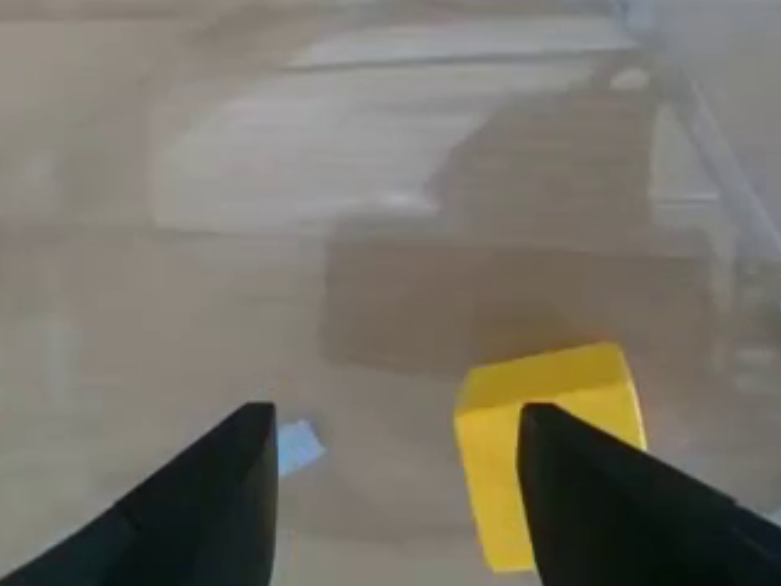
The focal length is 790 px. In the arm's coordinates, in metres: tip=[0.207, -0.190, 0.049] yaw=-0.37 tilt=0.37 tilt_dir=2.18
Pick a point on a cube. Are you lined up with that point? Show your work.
Cube: at (494, 467)
Going straight down, the gripper lands at: (467, 347)
Error right in the picture ≈ 0.009 m
Error up in the picture ≈ -0.014 m
Picture right, in the arm's axes = (cos(yaw), sin(yaw)) = (cos(-0.37), sin(-0.37)) = (0.932, -0.362)
Picture up, in the arm's axes = (-sin(yaw), cos(yaw)) = (0.362, 0.932)
Move = error right · picture right + error up · picture up = 0.009 · (0.932, -0.362) + (-0.014) · (0.362, 0.932) = (0.003, -0.016) m
Target = tip + move = (0.207, -0.190) + (0.003, -0.016) = (0.210, -0.206) m
Distance to move = √(0.003² + (-0.016)²) = 0.016 m
Lined up (within 0.02 m)? 0.016 < 0.02, so yes
